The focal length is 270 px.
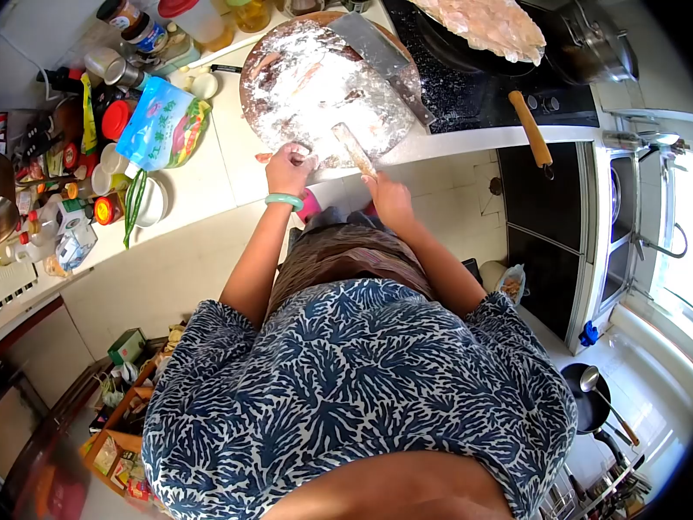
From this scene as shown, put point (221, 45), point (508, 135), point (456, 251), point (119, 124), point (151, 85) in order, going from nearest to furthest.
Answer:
point (151, 85) < point (119, 124) < point (221, 45) < point (508, 135) < point (456, 251)

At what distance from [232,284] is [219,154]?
332 millimetres

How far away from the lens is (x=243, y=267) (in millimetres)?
380

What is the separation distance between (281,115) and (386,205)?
271mm

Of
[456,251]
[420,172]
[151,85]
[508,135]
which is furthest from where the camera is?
[456,251]

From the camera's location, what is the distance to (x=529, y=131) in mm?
347

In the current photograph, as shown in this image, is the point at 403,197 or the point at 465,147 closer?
the point at 403,197

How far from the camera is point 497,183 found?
143.3cm

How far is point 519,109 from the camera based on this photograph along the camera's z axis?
353mm

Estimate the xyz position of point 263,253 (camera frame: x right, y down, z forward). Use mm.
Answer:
(-125, -9, 388)

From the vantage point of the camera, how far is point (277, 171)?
412mm

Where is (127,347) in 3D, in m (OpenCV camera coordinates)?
(-1.441, 0.602, 1.261)

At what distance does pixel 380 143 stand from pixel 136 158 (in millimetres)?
467

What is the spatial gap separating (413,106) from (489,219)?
131.1 cm

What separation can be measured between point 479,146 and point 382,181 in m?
0.296

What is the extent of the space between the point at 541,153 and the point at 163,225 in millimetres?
826

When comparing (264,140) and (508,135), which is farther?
(508,135)

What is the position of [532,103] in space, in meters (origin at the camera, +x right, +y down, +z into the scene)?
(0.505, -0.407, 0.485)

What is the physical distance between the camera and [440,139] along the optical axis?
0.542 metres

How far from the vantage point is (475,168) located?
1.398 meters

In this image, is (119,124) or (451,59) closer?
(119,124)

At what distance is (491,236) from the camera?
152.7 centimetres

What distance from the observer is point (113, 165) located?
361 mm
